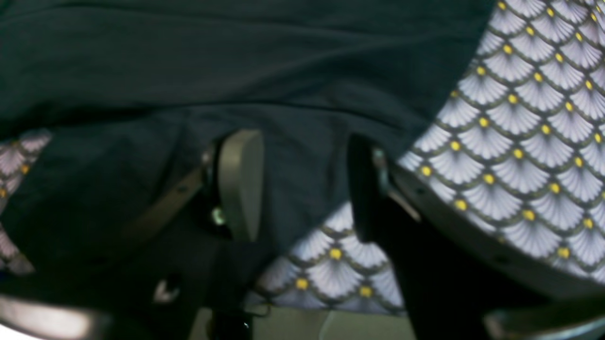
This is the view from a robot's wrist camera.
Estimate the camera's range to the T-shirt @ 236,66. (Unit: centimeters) 19.6
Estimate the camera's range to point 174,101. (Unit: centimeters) 19.0
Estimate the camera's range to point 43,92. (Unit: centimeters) 19.4
